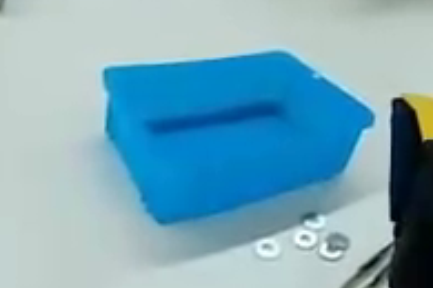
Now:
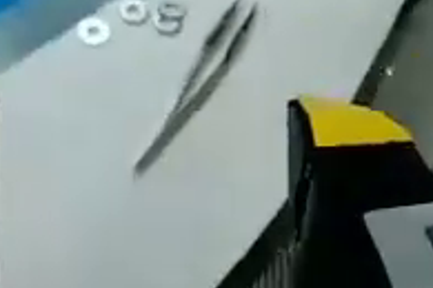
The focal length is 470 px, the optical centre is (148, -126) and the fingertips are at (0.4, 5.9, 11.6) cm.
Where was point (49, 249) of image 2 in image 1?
out of view
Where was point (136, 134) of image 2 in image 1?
out of view
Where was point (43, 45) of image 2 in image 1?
[223, 250]
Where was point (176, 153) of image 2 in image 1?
out of view
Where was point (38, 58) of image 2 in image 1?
[217, 260]
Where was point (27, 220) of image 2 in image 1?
out of view
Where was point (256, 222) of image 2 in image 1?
out of view
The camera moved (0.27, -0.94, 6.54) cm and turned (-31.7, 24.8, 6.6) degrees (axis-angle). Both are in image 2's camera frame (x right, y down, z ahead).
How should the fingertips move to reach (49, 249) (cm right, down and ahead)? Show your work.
In image 1: out of view, so can't triangulate
Depth ≈ 13.5 cm
Right of the camera ≈ -3.8 cm
Down from the camera ≈ 14.5 cm
From the fingertips = (right, down, depth) - fingertips = (-3.8, 14.5, 13.5) - (0.4, 5.9, 11.6) = (-4.2, 8.6, 1.9) cm
Would the fingertips close on that exact spot? no
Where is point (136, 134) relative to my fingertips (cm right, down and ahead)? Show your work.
In image 1: out of view, so can't triangulate
Depth ≈ 18.7 cm
Right of the camera ≈ -0.5 cm
Down from the camera ≈ 11.6 cm
From the fingertips = (right, down, depth) - fingertips = (-0.5, 11.6, 18.7) - (0.4, 5.9, 11.6) = (-0.9, 5.7, 7.1) cm
Would the fingertips close on that exact spot? no
